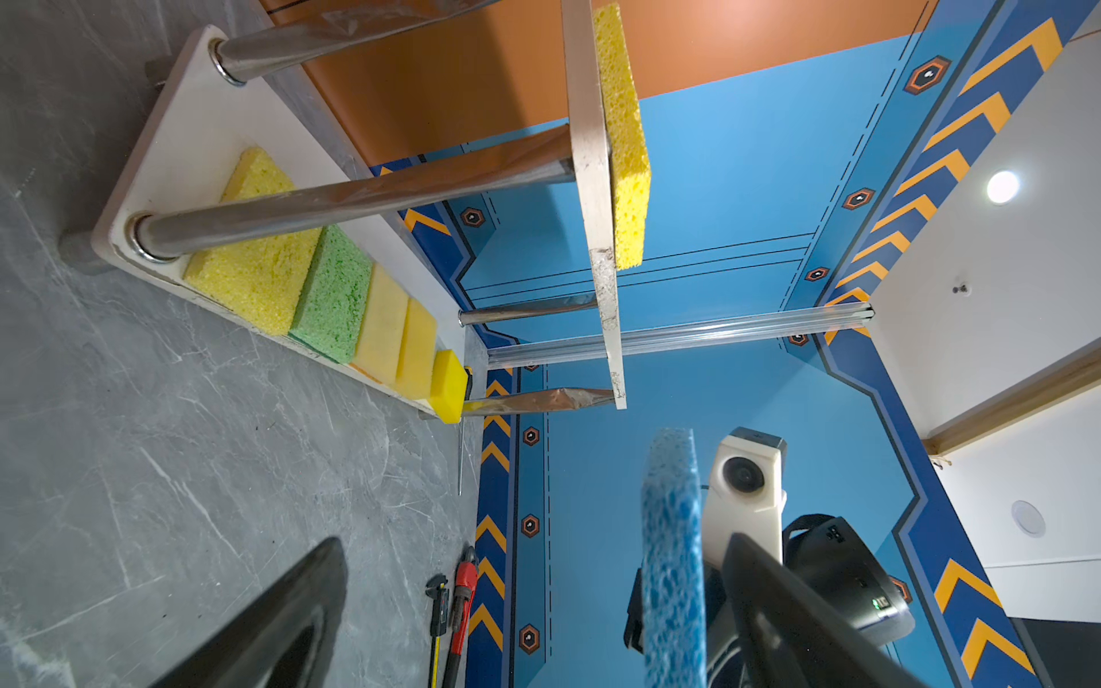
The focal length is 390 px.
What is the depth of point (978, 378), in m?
1.862
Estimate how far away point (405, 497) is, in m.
0.596
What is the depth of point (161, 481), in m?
0.289
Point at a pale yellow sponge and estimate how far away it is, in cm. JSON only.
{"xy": [387, 299], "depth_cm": 45.4}
